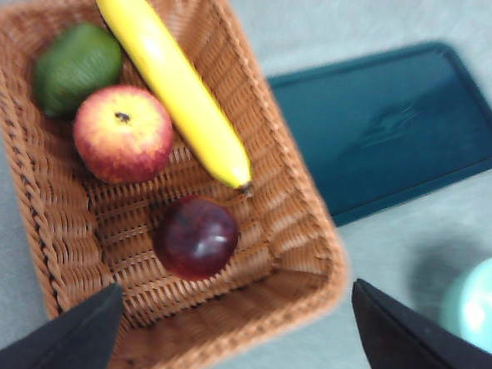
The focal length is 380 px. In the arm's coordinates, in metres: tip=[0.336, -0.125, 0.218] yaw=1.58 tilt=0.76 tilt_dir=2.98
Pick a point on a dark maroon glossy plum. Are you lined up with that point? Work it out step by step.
Dark maroon glossy plum: at (196, 238)
Spot straight below the gripper: (206, 326)
Error right in the image ≈ -0.011 m
Error up in the image ≈ 0.053 m
Image right, in the arm's axes = (cos(yaw), sin(yaw)) = (cos(1.58), sin(1.58)) = (-0.009, 1.000)
Image up, in the arm's axes = (-sin(yaw), cos(yaw)) = (-1.000, -0.009)
Move = error right × image right + error up × image up = -0.011 × (-0.009, 1.000) + 0.053 × (-1.000, -0.009) = (-0.053, -0.011) m
Goal = tip + move = (0.336, -0.125) + (-0.053, -0.011) = (0.283, -0.136) m
Length of the move = √((-0.053)² + (-0.011)²) = 0.054 m
Lined up (within 0.02 m)? 0.054 ≥ 0.02, so no
